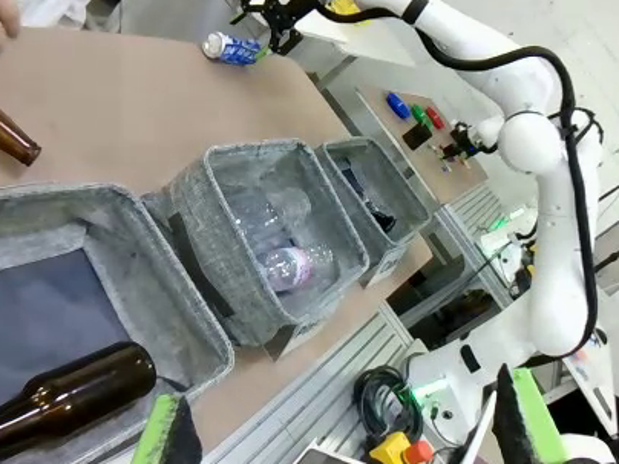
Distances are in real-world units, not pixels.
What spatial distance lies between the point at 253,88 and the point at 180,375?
2.168ft

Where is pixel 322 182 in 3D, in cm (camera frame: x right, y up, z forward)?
(2.0, 7.4, 83.7)

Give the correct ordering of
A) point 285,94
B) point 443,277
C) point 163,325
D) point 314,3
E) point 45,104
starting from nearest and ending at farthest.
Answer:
1. point 163,325
2. point 45,104
3. point 314,3
4. point 285,94
5. point 443,277

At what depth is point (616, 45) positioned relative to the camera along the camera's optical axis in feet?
9.176

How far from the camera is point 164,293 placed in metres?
0.549

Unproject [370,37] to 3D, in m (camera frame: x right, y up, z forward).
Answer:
(0.270, 0.879, 2.396)

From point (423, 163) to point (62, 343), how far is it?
1.875m

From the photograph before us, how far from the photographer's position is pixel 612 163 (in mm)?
2980

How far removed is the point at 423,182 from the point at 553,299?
1155mm

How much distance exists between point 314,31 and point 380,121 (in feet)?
1.692

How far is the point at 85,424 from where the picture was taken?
0.412 metres

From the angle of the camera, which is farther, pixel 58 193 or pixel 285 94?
pixel 285 94

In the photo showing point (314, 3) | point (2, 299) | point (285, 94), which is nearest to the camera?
point (2, 299)

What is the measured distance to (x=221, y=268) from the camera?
0.594m

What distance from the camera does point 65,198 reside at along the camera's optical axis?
0.490m

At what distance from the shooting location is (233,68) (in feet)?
3.377

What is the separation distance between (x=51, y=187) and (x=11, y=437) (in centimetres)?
22.1

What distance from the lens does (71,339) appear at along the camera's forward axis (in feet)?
1.575

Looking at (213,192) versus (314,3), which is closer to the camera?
(213,192)

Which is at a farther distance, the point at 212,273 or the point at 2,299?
the point at 212,273

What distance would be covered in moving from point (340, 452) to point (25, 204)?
25.16 inches

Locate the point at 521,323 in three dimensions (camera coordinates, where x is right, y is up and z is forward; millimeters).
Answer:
(399, -171, 985)

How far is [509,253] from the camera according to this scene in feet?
6.880
